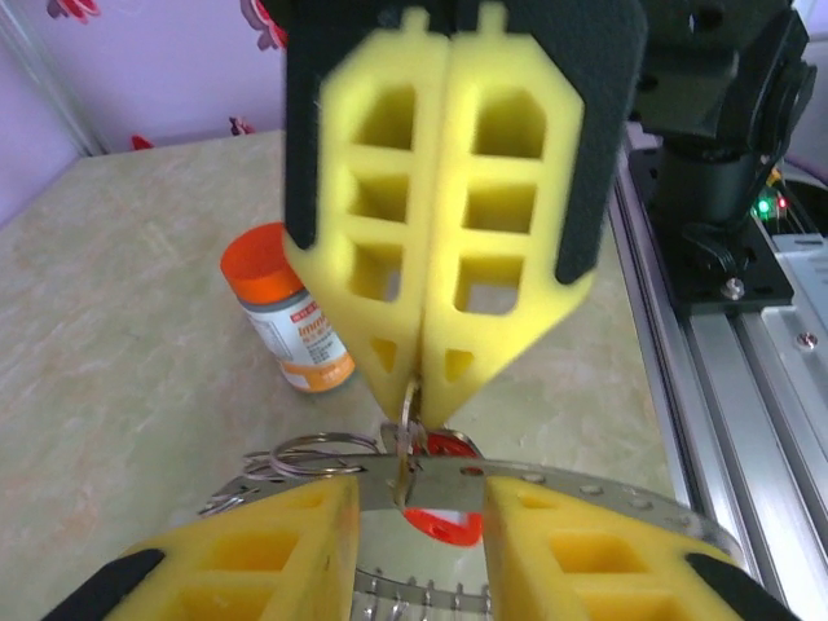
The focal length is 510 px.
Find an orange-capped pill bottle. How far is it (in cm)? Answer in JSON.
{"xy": [289, 320], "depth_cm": 29.1}
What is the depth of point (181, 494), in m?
0.31
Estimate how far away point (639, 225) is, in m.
0.40
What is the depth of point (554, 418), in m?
0.30
